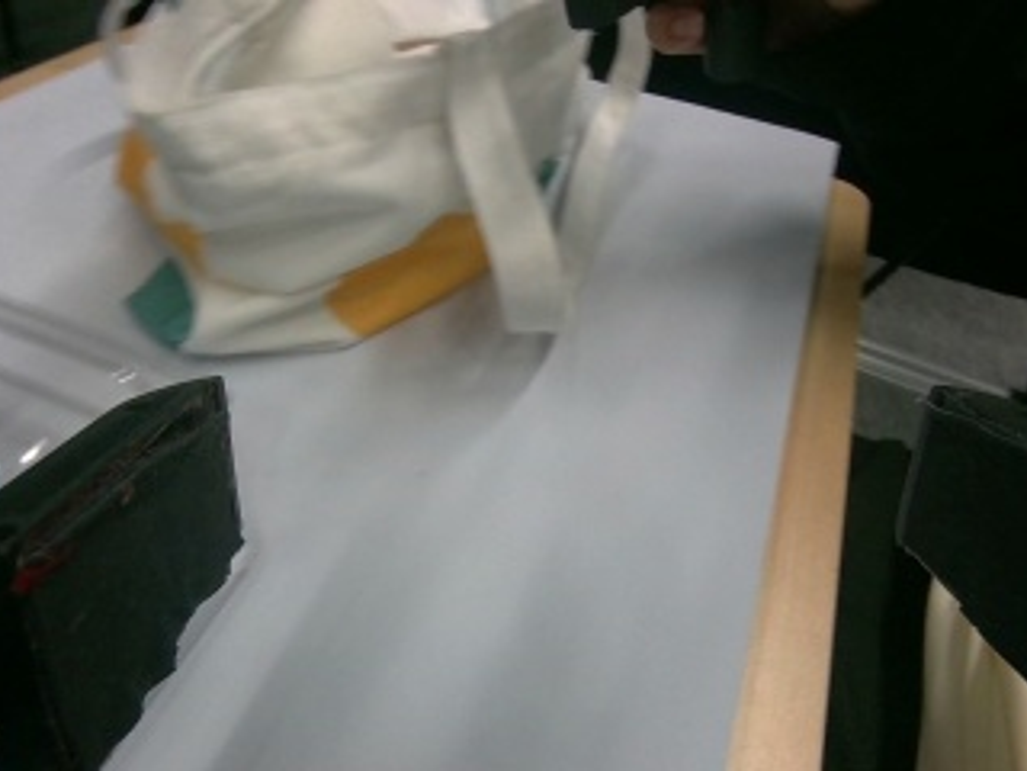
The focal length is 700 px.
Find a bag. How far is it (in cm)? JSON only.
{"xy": [354, 152], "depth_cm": 25.0}
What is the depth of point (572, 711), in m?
0.22
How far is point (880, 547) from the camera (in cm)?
30.1
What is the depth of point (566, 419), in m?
0.30
